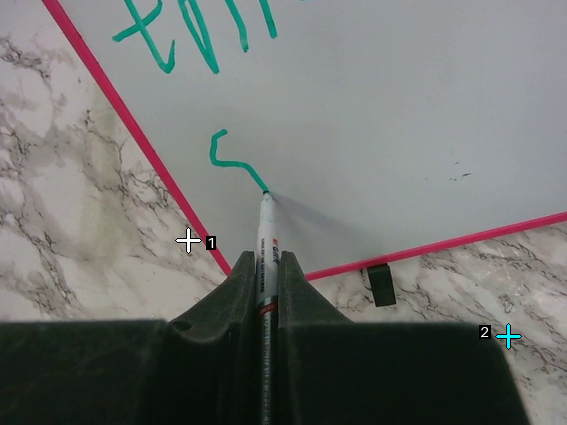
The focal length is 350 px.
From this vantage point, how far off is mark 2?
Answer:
Along the camera's viewing axis, mark 2 is 21.1 cm out.
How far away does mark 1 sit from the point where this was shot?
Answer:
The picture puts mark 1 at a depth of 27.7 cm.
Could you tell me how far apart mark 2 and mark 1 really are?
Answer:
The direct distance between mark 2 and mark 1 works out to 23.1 cm.
